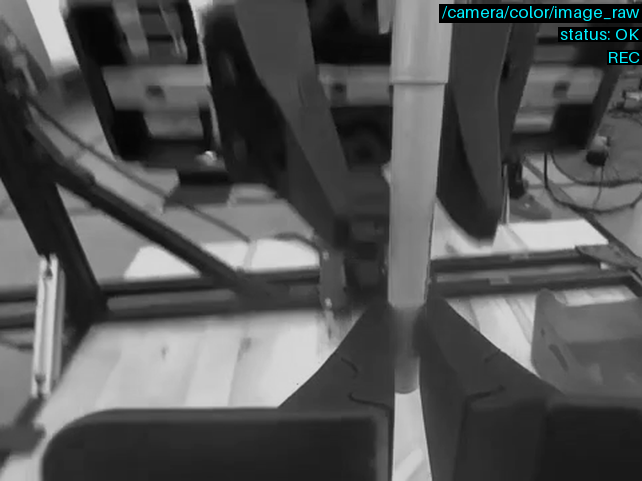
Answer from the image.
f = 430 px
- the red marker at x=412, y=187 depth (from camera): 3 inches
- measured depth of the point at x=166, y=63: 6 inches
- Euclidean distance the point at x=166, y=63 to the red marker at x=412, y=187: 4 inches
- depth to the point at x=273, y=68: 5 inches
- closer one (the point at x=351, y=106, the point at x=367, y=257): The point at x=351, y=106
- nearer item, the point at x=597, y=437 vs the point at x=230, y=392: The point at x=597, y=437
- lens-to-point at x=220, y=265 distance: 22 inches
